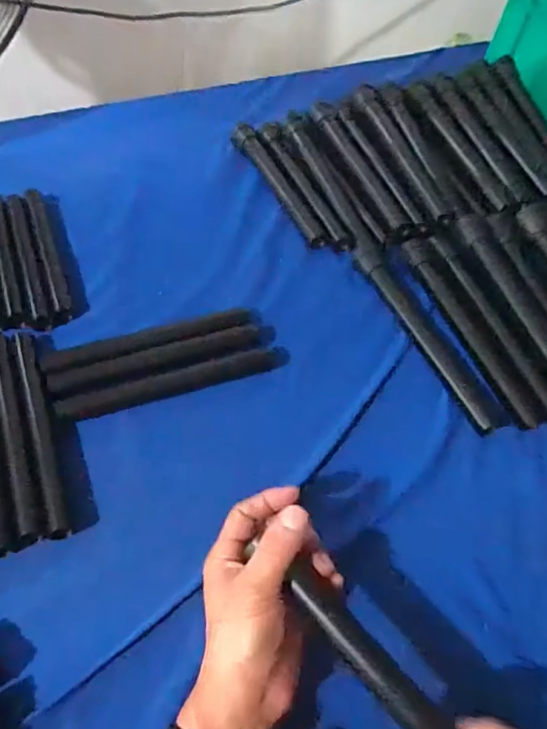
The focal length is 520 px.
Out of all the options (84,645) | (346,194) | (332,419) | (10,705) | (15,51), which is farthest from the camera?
(15,51)

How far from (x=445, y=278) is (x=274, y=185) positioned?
254 mm

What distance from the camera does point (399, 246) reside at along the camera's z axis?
2.200ft

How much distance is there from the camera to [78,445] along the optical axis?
1.526 feet

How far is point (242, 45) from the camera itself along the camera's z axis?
1138mm

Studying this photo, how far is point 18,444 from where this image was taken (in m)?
0.448

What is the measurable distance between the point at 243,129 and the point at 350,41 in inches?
23.28

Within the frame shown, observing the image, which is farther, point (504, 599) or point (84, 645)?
point (504, 599)

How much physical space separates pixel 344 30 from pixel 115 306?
0.956 meters

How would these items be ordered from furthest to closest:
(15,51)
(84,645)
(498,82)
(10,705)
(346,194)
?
(15,51) → (498,82) → (346,194) → (84,645) → (10,705)

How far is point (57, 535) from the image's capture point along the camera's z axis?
40.6cm

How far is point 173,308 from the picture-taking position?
0.595 metres

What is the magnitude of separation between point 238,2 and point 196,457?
1.021 metres

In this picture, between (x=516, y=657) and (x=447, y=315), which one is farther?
(x=447, y=315)

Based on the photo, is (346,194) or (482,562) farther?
(346,194)

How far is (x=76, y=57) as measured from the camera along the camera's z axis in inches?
38.73

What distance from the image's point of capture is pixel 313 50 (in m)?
1.208

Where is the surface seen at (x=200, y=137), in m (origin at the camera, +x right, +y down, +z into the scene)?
(-0.123, -0.358, 0.838)

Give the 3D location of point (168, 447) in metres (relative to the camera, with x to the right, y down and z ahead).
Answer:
(-0.105, 0.081, 0.497)

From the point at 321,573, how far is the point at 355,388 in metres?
0.225

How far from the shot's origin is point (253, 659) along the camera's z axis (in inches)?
12.51

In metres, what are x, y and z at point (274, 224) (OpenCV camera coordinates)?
(-0.005, -0.178, 0.687)

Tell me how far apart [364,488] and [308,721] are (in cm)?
19.3
